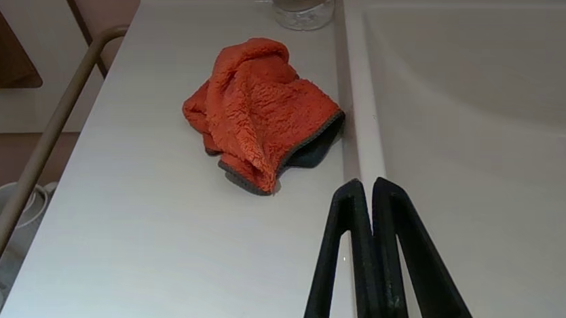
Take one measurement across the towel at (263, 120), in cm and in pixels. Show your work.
Actual size ≈ 10.2 cm
Opposite edges: (213, 64), (306, 168)
Size in the image = √((306 − 213)² + (168 − 64)²) = 140 px
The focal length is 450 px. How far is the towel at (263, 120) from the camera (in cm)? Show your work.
Distance from the camera = focal length × actual size / size in the image = 450 × 10.2 / 140 = 32.8 cm
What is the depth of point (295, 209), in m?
0.33
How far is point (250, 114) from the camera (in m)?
0.31
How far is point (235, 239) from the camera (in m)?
0.31
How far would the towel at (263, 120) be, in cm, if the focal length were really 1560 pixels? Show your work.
Distance from the camera = focal length × actual size / size in the image = 1560 × 10.2 / 140 = 113.7 cm
